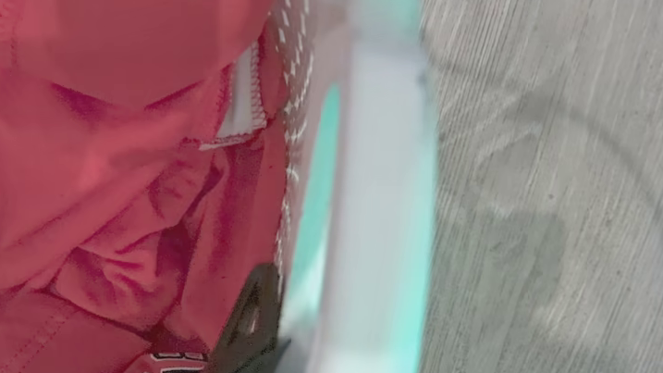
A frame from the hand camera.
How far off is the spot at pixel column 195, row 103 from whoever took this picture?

around 151 millimetres

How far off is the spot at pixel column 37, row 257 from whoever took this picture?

around 166 millimetres

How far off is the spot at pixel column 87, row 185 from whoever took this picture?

around 151 millimetres

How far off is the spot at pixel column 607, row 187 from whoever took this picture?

around 226 millimetres

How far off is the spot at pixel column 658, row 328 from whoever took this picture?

around 234 millimetres

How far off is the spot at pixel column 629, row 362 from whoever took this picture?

around 235 millimetres

